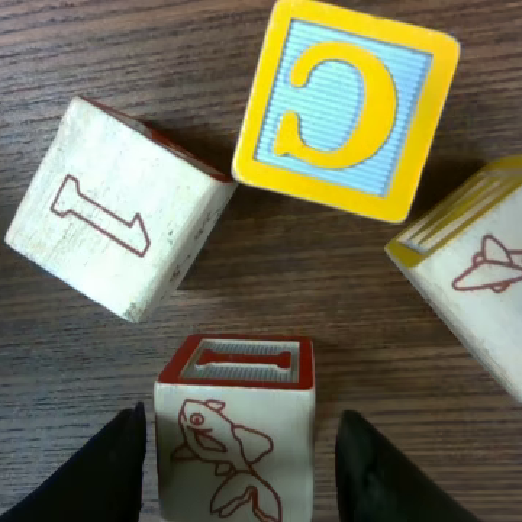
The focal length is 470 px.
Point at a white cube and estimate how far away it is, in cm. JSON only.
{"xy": [234, 386], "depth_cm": 8.4}
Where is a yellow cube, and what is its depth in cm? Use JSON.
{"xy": [355, 70], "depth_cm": 7.3}
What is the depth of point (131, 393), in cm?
12.0
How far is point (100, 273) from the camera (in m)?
0.083
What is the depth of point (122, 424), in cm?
8.4
